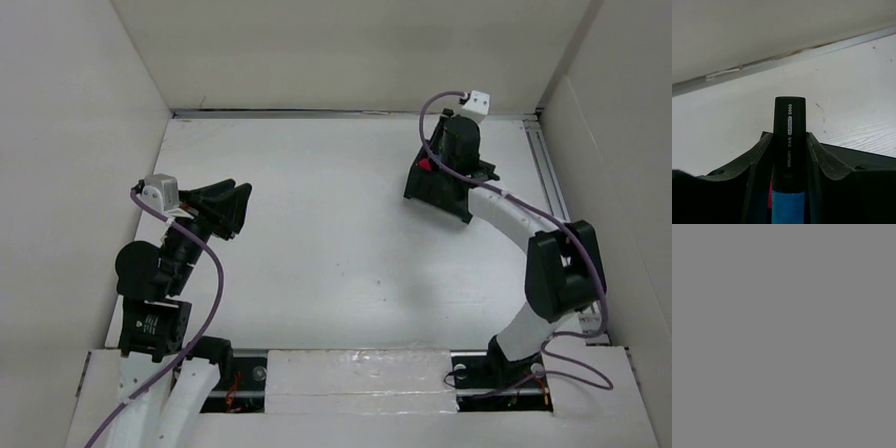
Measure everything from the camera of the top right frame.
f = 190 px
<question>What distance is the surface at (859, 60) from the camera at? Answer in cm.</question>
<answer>37.1 centimetres</answer>
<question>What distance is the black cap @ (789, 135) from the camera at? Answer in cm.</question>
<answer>13.6 centimetres</answer>
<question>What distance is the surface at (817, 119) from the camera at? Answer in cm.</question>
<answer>33.6 centimetres</answer>
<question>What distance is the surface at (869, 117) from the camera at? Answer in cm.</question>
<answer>31.5 centimetres</answer>
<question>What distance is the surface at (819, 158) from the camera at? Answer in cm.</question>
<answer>9.1 centimetres</answer>
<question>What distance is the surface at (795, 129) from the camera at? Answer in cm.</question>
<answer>13.7 centimetres</answer>
